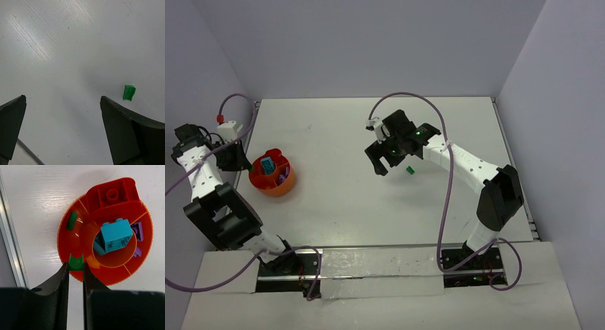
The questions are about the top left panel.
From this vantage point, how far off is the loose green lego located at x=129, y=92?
10.6 in.
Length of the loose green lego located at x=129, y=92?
1.2 in.
